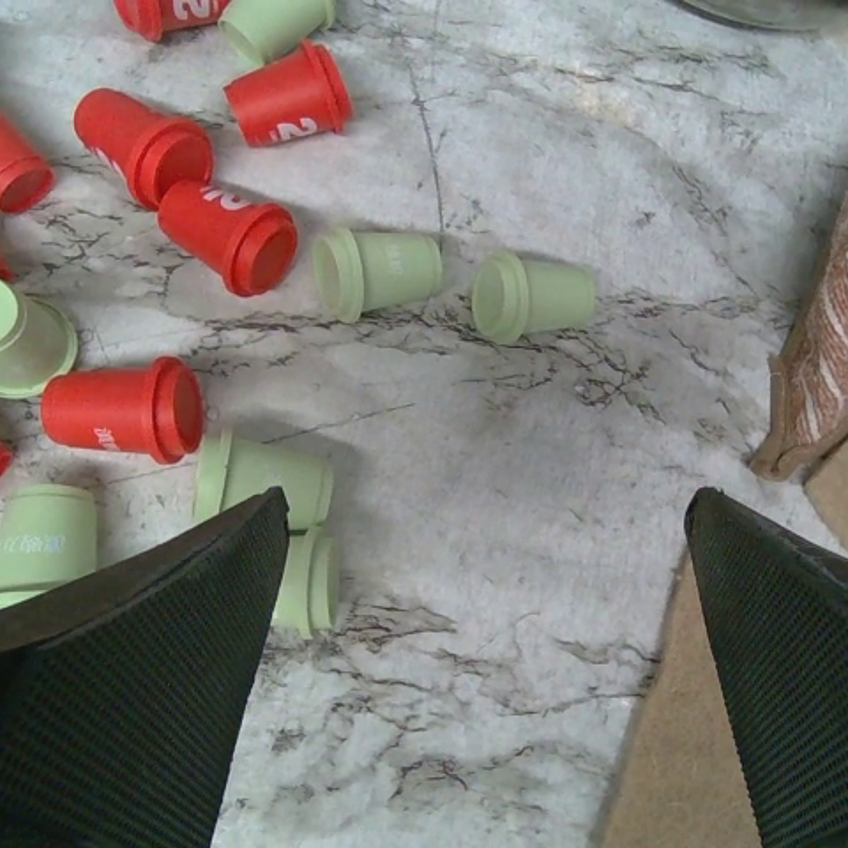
What's the distance from my viewpoint to the red pod seen at (292,98) in centimeters? Just the number.
27
